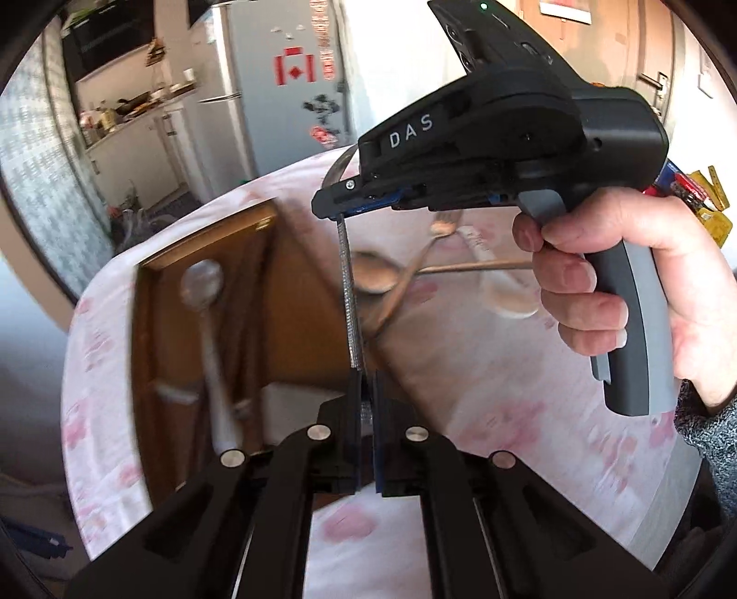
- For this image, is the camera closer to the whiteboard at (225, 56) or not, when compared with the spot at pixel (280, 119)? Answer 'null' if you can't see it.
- null
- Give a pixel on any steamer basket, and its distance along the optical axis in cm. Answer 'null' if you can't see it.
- null
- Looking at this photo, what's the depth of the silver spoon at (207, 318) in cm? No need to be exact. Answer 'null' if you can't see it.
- It's 21 centimeters away.
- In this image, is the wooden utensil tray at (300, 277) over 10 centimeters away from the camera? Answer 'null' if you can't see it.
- yes
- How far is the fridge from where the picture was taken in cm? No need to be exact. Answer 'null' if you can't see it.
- I'd say 62 centimeters.
